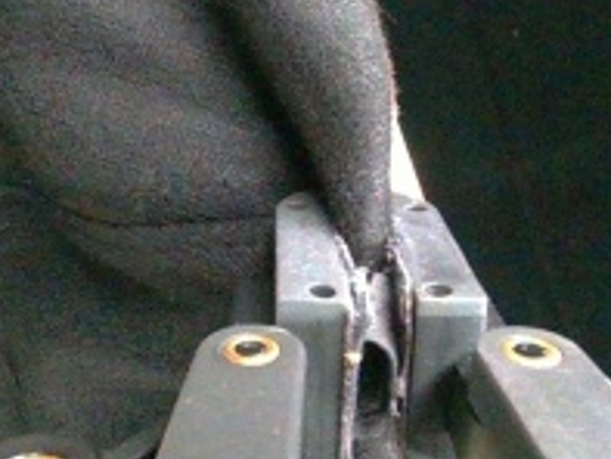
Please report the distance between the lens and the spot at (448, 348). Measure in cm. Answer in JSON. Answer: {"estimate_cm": 8}
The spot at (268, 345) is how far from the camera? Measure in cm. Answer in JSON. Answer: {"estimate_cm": 8}
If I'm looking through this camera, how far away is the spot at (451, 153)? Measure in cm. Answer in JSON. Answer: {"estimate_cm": 144}
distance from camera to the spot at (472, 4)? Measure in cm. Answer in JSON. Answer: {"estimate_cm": 137}
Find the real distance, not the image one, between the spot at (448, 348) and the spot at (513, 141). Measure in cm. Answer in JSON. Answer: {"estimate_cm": 133}
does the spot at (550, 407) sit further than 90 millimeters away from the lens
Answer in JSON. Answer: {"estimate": false}
